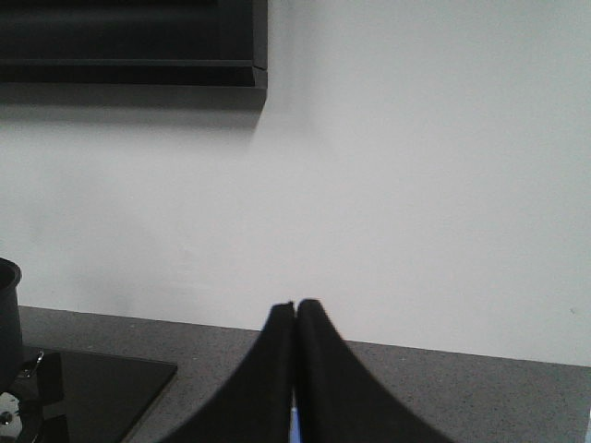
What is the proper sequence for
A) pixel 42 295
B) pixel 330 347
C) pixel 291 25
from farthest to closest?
pixel 42 295, pixel 291 25, pixel 330 347

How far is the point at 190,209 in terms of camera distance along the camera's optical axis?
58.6 cm

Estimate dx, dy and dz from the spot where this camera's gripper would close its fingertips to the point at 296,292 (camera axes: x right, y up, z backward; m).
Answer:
(-0.004, -0.071, -0.463)

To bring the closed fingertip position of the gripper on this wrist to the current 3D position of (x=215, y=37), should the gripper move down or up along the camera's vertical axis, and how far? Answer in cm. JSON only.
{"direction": "up", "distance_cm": 21.2}

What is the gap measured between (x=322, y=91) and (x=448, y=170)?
0.168 metres

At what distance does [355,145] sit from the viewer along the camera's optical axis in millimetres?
527

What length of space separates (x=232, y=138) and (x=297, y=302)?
22.4 cm

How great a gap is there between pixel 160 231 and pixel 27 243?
0.208 metres

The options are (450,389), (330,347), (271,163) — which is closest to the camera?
(330,347)

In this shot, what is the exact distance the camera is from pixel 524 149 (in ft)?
1.604

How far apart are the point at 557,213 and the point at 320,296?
11.25 inches

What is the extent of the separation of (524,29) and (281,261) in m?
0.372

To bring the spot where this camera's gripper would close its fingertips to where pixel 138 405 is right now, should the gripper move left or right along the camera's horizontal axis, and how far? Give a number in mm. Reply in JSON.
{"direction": "left", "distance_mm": 154}

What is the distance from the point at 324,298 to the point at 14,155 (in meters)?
0.463

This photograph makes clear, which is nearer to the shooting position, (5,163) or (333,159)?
(333,159)

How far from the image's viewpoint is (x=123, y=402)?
0.441m

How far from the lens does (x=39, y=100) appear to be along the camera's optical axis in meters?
0.600

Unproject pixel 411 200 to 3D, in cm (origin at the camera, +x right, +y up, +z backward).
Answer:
(13.1, 1.3, -52.6)

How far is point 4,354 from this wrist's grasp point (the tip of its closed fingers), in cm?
32.4

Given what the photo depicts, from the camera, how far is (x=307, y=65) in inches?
20.41

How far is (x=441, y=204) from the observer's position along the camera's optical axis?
51.9 centimetres

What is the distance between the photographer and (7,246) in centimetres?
65.5

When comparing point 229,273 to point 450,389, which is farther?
point 229,273

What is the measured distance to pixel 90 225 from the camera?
2.034 feet

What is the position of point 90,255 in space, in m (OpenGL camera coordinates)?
(-0.288, -0.060, -0.630)

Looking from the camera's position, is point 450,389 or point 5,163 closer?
point 450,389

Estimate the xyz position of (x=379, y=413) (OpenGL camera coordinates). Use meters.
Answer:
(0.012, -0.030, -0.067)
